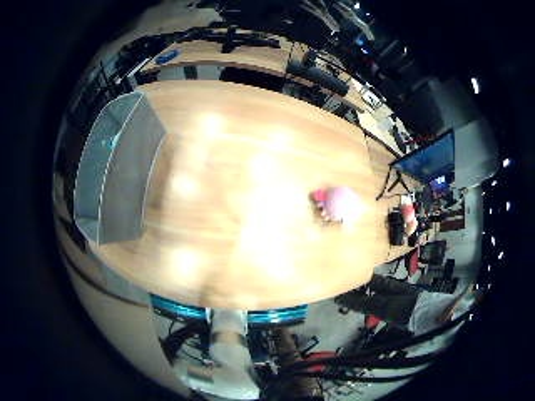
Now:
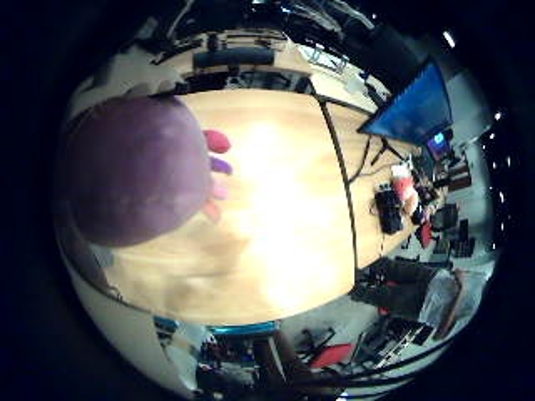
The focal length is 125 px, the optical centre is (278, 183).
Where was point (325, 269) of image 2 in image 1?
[359, 258]
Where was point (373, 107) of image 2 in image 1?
[394, 146]
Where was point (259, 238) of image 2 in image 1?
[329, 225]
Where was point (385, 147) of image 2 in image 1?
[398, 180]
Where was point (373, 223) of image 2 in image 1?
[385, 234]
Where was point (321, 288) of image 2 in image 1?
[354, 273]
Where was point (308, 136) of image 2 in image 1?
[359, 160]
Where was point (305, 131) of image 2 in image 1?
[357, 155]
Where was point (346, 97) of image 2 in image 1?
[378, 134]
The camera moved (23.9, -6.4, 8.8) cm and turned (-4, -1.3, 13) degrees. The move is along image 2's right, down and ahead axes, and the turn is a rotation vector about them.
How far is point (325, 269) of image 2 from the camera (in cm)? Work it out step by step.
In image 1: (359, 258)
Lens distortion: too large to triangulate
Estimated depth ≈ 30.3 cm
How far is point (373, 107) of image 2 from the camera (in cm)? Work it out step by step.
In image 1: (394, 146)
Lens distortion: too large to triangulate
Estimated depth ≈ 65.5 cm
